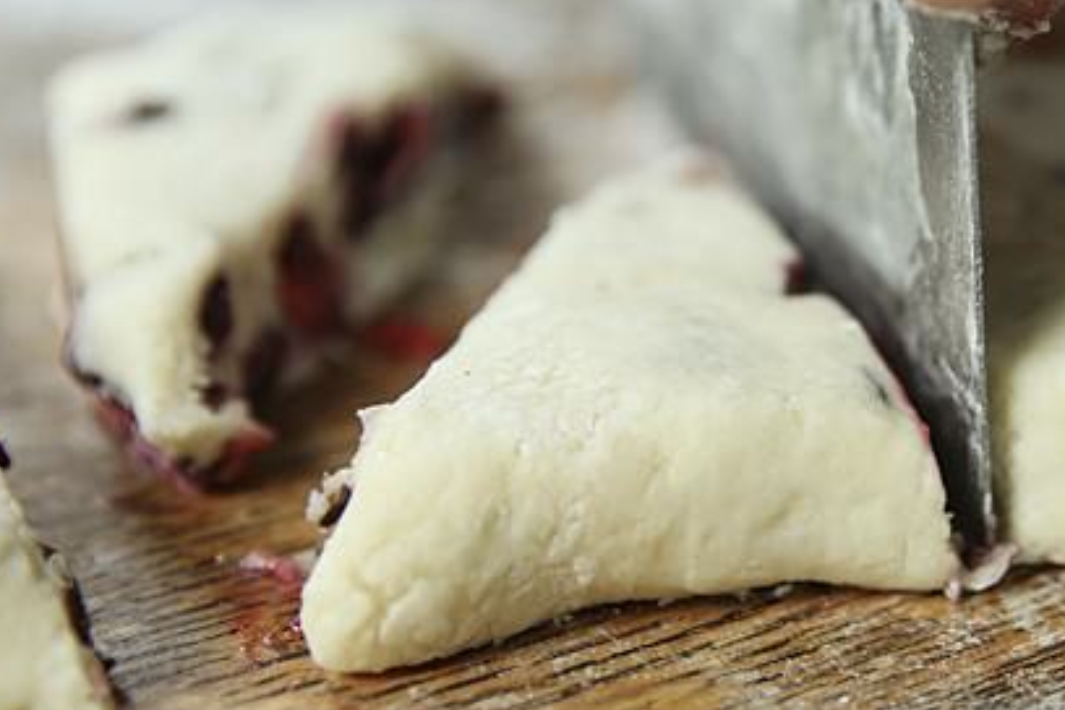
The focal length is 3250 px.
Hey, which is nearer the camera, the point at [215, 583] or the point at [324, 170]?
The point at [215, 583].
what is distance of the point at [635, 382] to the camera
338 millimeters.
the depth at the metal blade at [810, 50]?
378 millimeters.
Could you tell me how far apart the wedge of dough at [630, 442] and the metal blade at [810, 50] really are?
65 millimeters.
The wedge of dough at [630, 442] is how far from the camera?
334 millimeters.
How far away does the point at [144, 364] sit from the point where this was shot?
365 millimeters.
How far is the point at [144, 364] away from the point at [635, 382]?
63 millimeters.
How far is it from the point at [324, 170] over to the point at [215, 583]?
74 millimeters.
